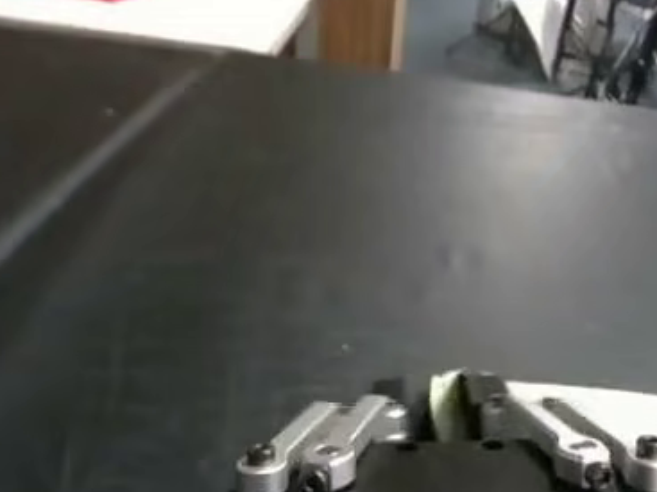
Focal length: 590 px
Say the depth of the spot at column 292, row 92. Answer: The camera is separated from the spot at column 292, row 92 by 487 mm.
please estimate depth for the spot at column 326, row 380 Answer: The spot at column 326, row 380 sits 243 mm from the camera.
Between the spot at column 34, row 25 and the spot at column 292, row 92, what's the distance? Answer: Measured point to point, the spot at column 34, row 25 and the spot at column 292, row 92 are 263 mm apart.
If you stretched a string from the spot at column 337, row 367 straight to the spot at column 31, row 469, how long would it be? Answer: The segment joining the spot at column 337, row 367 and the spot at column 31, row 469 has a length of 111 mm.
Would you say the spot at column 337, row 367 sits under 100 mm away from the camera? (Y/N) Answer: N
